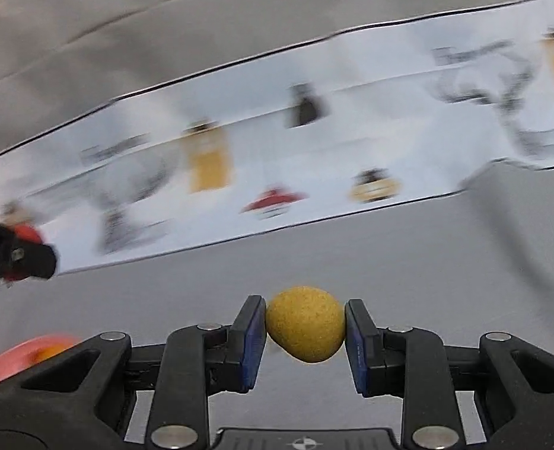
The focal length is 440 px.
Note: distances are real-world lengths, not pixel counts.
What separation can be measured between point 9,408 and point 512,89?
26.50 inches

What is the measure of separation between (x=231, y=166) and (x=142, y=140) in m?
0.159

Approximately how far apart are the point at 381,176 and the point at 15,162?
2.014 ft

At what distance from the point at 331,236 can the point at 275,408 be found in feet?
0.696

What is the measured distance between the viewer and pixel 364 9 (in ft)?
2.047

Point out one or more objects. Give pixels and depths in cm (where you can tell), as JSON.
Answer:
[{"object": "small yellow fruit", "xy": [305, 324], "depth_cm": 12.8}, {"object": "orange-red dish", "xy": [26, 356]}]

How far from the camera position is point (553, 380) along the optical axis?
0.070 metres

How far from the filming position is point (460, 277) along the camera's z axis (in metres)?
0.379

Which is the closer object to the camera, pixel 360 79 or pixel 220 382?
pixel 220 382

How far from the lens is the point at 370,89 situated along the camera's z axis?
63.4cm

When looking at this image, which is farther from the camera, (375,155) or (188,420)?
(375,155)

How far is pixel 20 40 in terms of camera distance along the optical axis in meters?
0.624

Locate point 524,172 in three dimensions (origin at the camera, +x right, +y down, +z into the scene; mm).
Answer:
(276, -57, 442)

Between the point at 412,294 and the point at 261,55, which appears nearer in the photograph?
the point at 412,294

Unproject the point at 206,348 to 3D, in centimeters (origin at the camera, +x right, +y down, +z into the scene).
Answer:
(-1.7, 2.9, 10.0)

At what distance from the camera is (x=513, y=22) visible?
58.1 cm

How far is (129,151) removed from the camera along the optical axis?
2.261 ft

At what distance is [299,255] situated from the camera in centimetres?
47.6
